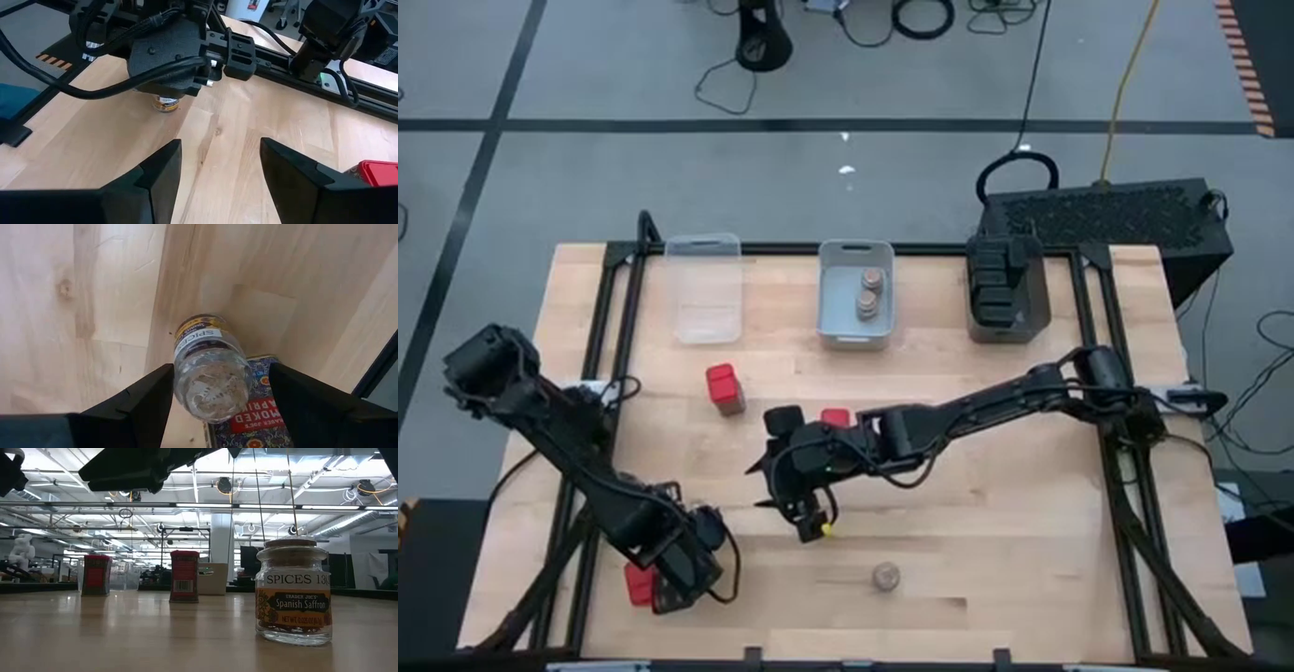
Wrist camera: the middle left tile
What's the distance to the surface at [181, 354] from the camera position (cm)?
~10.6 cm.
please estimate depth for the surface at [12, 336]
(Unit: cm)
~13.1 cm.
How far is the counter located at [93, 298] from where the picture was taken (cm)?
~12.4 cm.
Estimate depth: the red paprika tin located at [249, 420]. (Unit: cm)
~11.0 cm.
